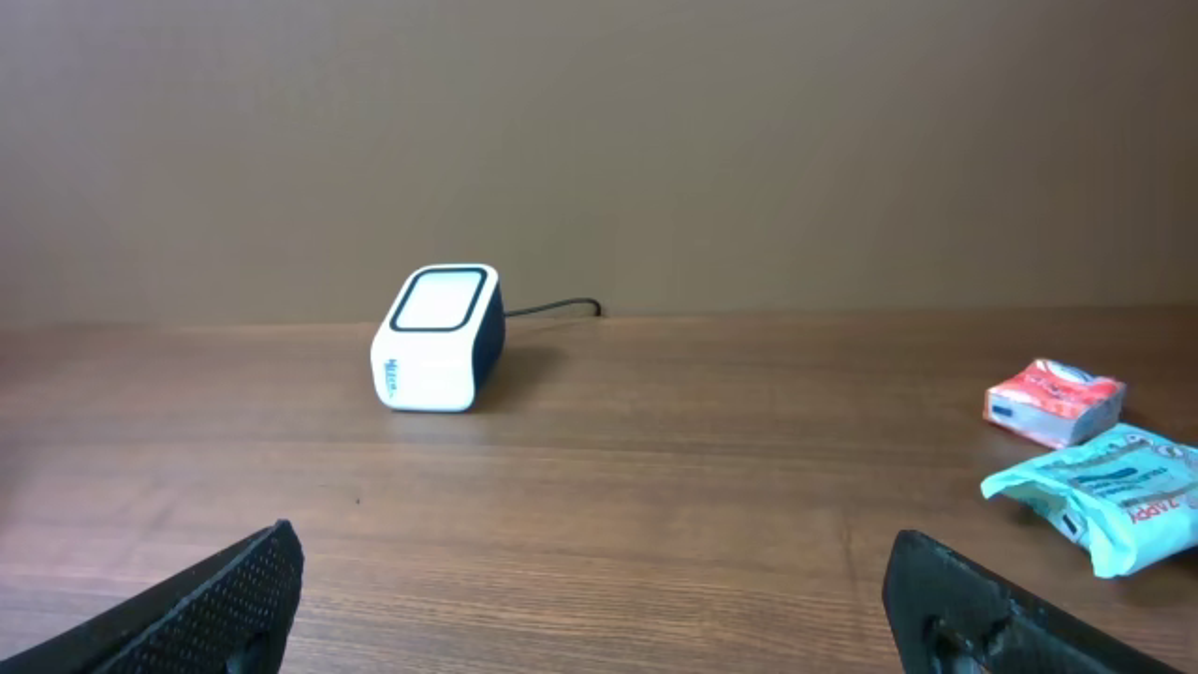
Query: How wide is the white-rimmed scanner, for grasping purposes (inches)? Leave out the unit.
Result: 4.3
